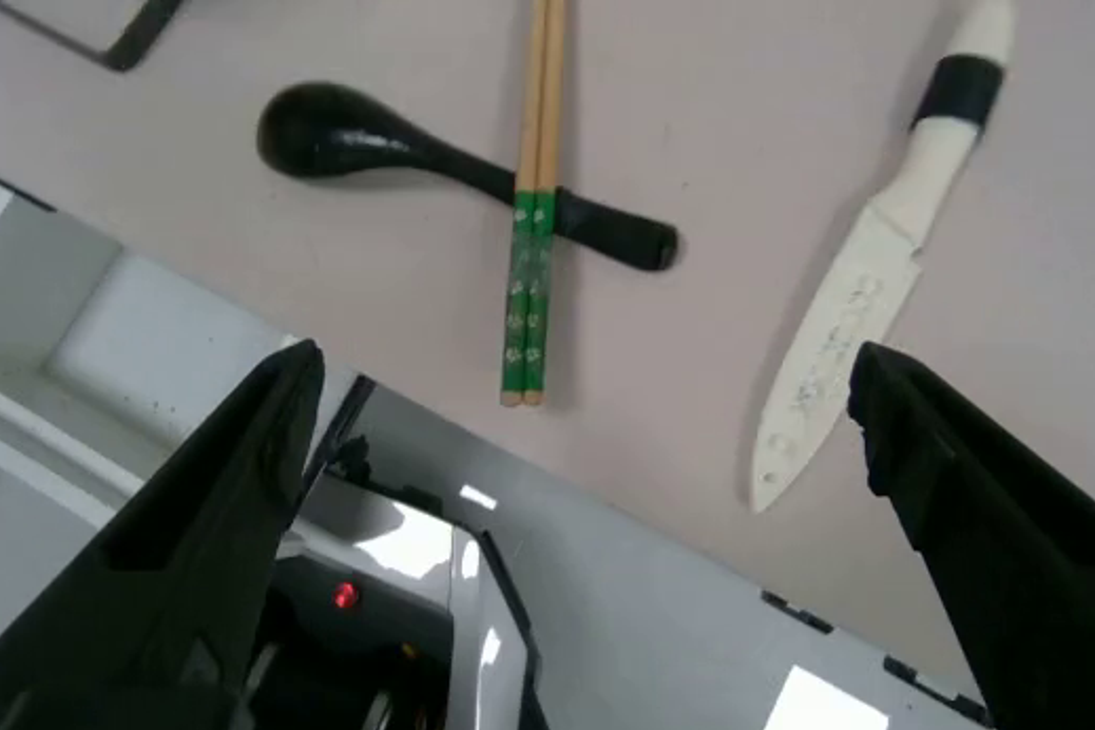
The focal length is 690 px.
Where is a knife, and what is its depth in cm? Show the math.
Location: (872, 275)
Edge pixels: (849, 239), (918, 275)
Apparent size = √((918 - 849)² + (275 - 239)²) = 78 px
True size ≈ 2.7 cm
Depth = focal length · true size / apparent size = 690 · 2.7 / 78 = 23.9 cm
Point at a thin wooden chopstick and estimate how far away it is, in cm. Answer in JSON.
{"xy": [530, 133], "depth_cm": 24.5}
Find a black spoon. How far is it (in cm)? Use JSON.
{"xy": [328, 136], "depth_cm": 24.5}
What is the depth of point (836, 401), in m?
0.232
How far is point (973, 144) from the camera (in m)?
0.247
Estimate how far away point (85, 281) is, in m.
0.701
